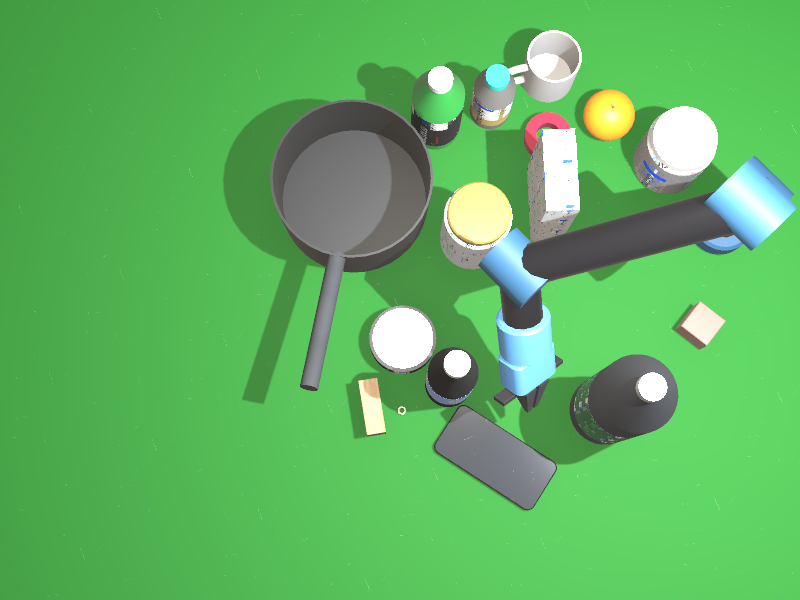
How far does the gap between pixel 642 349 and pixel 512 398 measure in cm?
25.4

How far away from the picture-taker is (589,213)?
1678 millimetres

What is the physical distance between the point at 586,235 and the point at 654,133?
1.032ft

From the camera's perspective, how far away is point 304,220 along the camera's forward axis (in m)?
1.670

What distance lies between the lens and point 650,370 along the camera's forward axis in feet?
4.492

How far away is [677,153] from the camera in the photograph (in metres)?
1.569

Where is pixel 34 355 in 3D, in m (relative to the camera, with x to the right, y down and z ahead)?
(-0.470, 0.071, 1.642)

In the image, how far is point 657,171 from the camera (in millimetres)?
1604

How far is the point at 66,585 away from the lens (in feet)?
5.233

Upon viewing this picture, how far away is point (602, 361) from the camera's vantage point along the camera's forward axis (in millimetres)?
1646

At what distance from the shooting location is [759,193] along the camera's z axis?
120.8 cm

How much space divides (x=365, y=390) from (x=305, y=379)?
0.416 ft

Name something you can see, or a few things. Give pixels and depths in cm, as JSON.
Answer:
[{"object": "block", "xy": [372, 407], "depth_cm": 159.8}, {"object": "cube", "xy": [700, 325], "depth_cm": 161.3}]

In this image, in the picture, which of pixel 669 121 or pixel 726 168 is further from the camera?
pixel 726 168

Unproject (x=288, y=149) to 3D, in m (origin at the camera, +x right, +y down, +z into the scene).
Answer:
(-0.141, -0.191, 1.620)

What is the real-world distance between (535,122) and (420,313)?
299 millimetres
